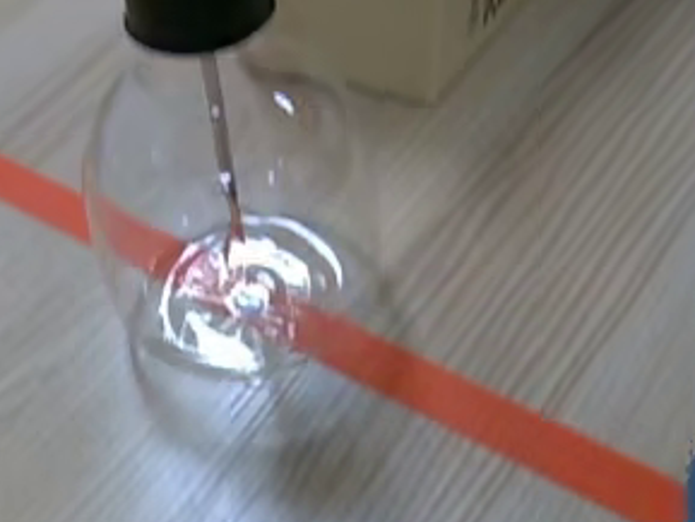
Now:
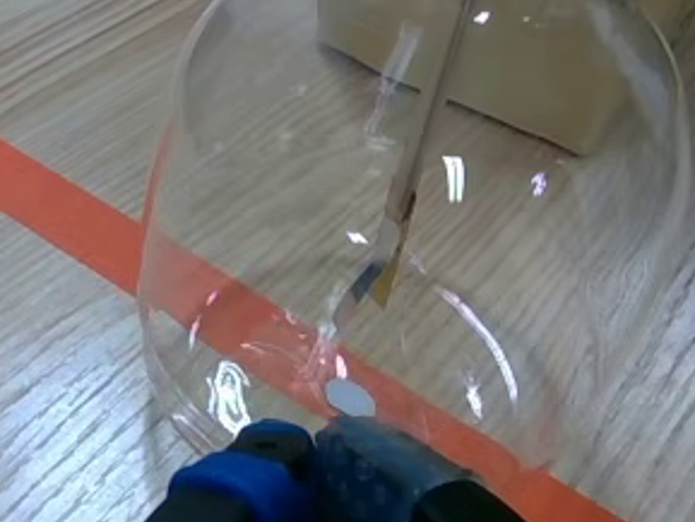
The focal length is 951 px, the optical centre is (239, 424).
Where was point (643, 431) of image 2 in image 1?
[435, 297]
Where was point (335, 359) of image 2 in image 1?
[235, 278]
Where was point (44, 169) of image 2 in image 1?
[65, 187]
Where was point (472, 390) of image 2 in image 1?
[325, 287]
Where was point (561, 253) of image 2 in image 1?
[399, 184]
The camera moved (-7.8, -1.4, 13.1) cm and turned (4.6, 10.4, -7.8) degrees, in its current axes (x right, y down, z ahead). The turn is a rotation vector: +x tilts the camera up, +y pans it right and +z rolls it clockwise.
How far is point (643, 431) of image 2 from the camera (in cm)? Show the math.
Match in image 1: (435, 297)
Lens distortion: small
Without the rotation = (435, 297) rotated by (-4.6, -10.4, 7.8) degrees = (269, 391)
Disparity in x = 269 - 643 = -374 px
Pixels from centre = 269 - 239 = 30 px
Depth = (focal length · move right - pixels from centre · move ahead) / disparity = (951 · (-7.8) - 30 · 13.1) / (-374) = (-7417.8 - 393) / (-374) = -7810.8 / (-374) = 20.9 cm
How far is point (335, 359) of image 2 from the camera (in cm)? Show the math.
Match in image 1: (235, 278)
Lens distortion: small
Without the rotation = (235, 278) rotated by (-4.6, -10.4, 7.8) degrees = (77, 343)
Disparity in x = 77 - 335 = -258 px
Pixels from centre = 77 - 239 = -162 px
Depth = (focal length · move right - pixels from centre · move ahead) / disparity = (951 · (-7.8) - (-162) · 13.1) / (-258) = (-7417.8 - (-2122.2)) / (-258) = -5295.6 / (-258) = 20.5 cm
